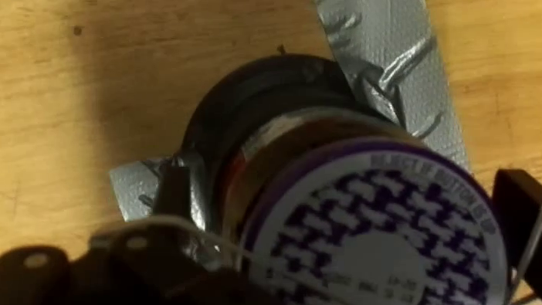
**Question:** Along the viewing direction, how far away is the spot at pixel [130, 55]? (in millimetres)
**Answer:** 248

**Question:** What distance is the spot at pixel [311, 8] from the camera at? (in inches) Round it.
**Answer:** 10

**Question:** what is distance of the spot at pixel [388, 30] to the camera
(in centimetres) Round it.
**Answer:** 26

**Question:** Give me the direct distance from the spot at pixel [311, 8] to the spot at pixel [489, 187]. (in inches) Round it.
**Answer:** 5

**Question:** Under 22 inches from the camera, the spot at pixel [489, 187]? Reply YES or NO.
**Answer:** YES

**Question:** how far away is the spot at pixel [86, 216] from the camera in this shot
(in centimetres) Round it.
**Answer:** 26

